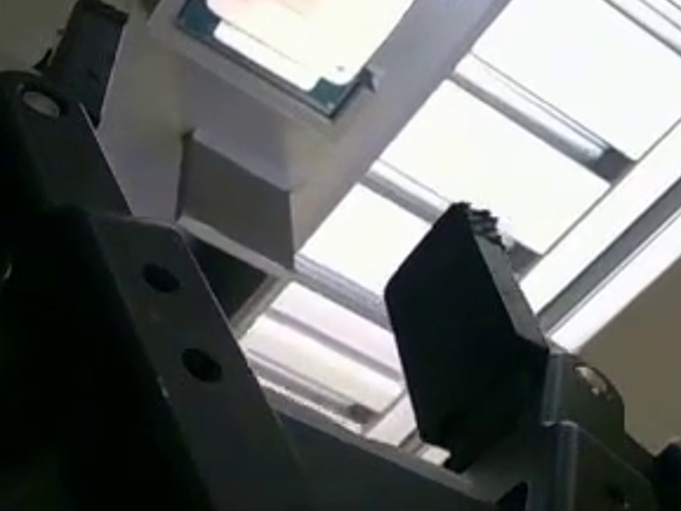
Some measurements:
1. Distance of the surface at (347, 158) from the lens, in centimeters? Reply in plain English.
The estimated depth of the surface at (347, 158) from the camera is 25.4 cm.
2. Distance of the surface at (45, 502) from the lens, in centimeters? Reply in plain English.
The estimated depth of the surface at (45, 502) from the camera is 7.0 cm.
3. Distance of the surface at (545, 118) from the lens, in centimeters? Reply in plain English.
The estimated depth of the surface at (545, 118) from the camera is 26.3 cm.
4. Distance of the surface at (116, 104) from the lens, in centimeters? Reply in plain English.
The estimated depth of the surface at (116, 104) from the camera is 23.8 cm.
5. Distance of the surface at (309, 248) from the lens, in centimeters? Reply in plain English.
The estimated depth of the surface at (309, 248) from the camera is 28.1 cm.
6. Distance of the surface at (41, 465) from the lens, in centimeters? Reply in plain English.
The estimated depth of the surface at (41, 465) from the camera is 7.3 cm.
